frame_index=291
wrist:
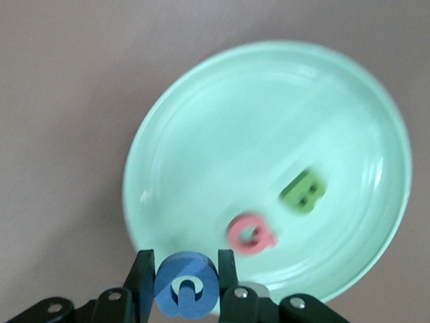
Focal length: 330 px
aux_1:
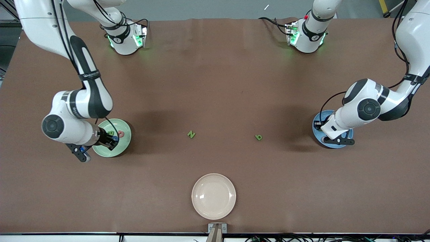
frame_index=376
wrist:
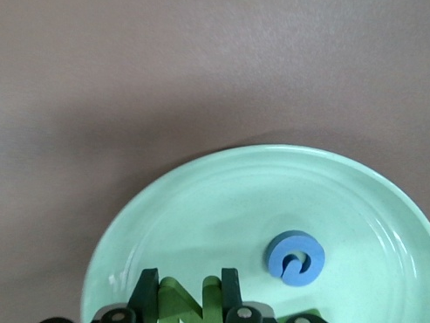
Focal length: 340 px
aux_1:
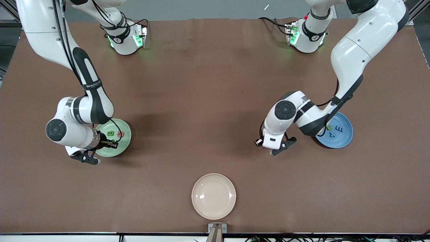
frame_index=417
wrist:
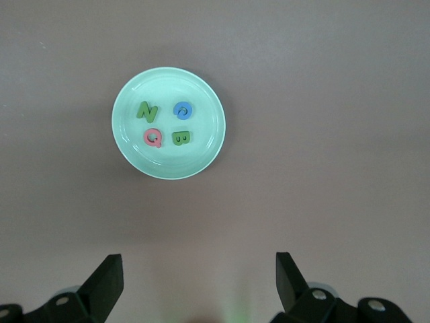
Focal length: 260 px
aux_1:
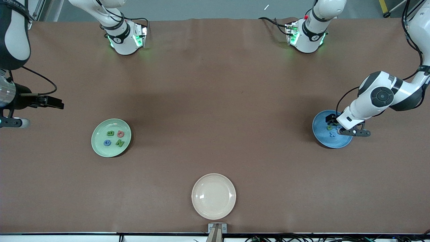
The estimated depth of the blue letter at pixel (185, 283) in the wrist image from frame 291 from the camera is 142 mm.
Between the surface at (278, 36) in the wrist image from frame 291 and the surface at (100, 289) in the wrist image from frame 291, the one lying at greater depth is the surface at (100, 289) in the wrist image from frame 291.
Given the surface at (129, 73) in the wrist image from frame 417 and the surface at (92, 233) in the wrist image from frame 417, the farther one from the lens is the surface at (92, 233) in the wrist image from frame 417.
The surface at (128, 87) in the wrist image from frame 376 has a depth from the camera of 179 mm.
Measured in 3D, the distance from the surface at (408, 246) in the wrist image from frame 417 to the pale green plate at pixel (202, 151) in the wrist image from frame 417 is 511 mm.
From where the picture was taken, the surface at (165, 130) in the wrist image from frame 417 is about 479 mm away.
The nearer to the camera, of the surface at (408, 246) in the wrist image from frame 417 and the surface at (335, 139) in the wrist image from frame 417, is the surface at (335, 139) in the wrist image from frame 417.
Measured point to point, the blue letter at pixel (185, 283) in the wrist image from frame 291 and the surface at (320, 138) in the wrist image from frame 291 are 149 mm apart.
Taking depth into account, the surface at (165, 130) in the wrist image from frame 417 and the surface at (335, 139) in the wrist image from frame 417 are 322 mm apart.
